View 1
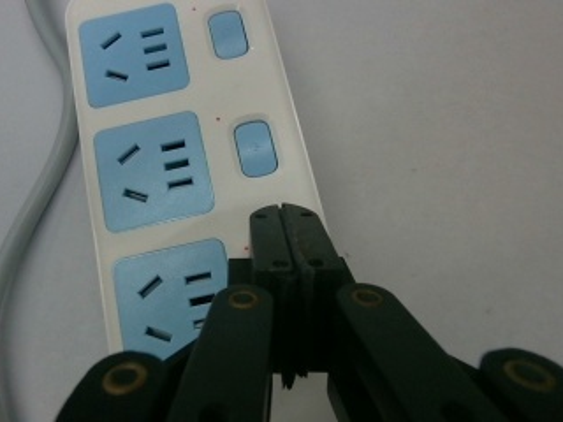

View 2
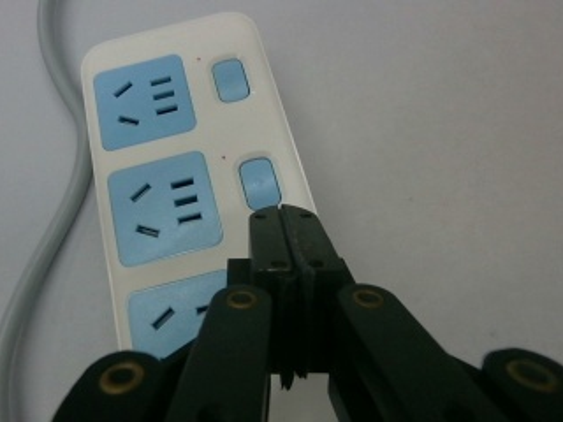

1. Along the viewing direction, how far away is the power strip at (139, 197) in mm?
Roughly 125 millimetres.
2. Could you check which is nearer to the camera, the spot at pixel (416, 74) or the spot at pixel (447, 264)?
That's the spot at pixel (447, 264).
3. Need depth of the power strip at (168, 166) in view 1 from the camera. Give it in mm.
The depth is 119 millimetres.
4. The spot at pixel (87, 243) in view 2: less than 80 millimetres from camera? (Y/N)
N.
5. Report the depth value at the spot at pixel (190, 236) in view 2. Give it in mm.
About 122 millimetres.
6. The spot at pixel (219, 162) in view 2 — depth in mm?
The depth is 130 millimetres.
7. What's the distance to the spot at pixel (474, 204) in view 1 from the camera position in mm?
It's 151 millimetres away.
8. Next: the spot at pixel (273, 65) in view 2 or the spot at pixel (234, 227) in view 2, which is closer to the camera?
The spot at pixel (234, 227) in view 2 is in front.
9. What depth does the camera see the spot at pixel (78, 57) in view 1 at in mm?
I'd estimate 124 millimetres.
